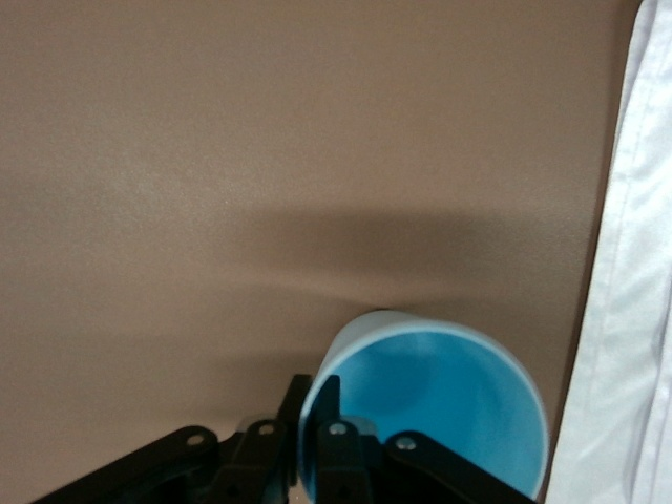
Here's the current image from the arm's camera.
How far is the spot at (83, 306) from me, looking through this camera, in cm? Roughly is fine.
20 cm

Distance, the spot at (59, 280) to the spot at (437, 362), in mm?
187 mm

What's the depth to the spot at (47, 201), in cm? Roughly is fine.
19 cm

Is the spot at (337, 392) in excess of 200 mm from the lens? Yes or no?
No

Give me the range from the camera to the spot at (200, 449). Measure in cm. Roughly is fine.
11 cm

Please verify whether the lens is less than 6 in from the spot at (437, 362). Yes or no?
No

